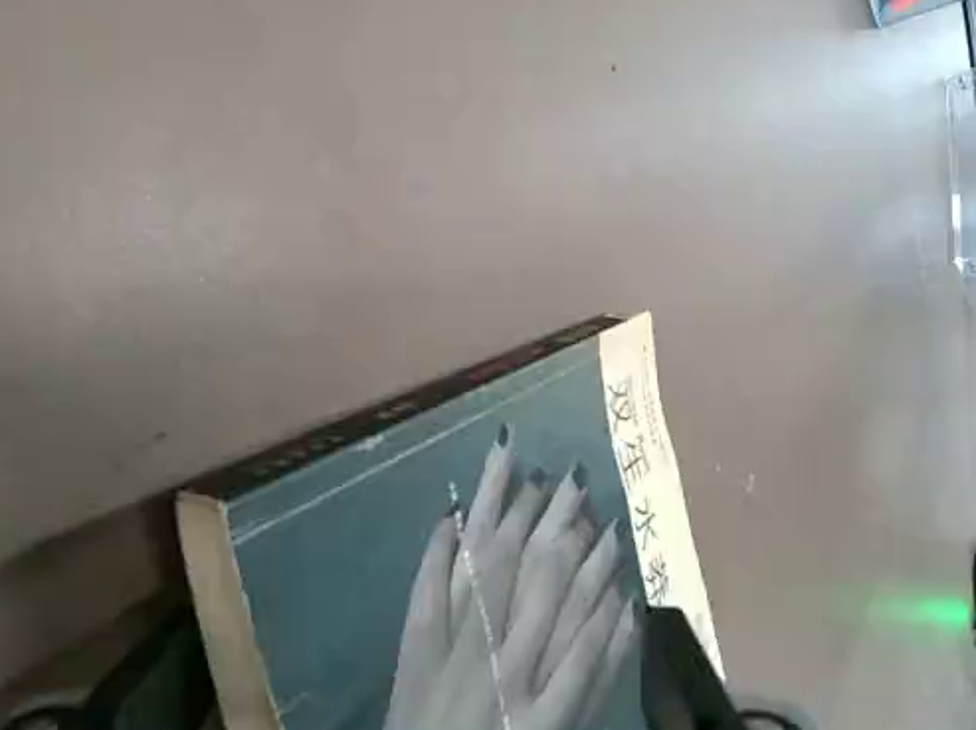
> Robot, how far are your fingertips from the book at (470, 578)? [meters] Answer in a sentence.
Distance is 0.03 m.
